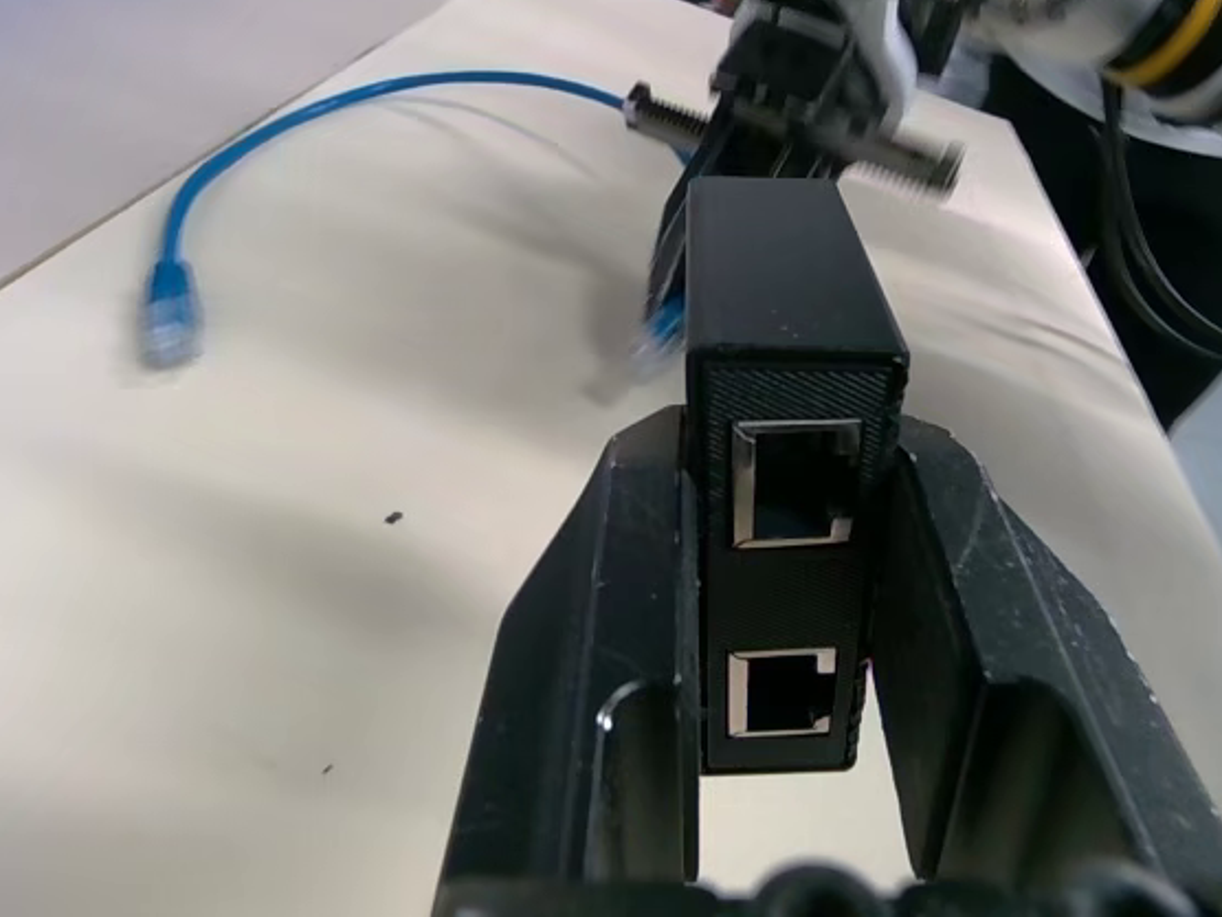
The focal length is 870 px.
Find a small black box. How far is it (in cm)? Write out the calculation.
Pixel: (798, 357)
Opposite edges: (693, 474), (884, 474)
Size in pixels = 884 - 693 = 191 px
Real size ≈ 1.7 cm
Depth = focal length × real size / size in pixels = 870 × 1.7 / 191 = 7.7 cm
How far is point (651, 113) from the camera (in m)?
0.311
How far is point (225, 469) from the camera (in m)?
0.199
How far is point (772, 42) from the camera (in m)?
0.254
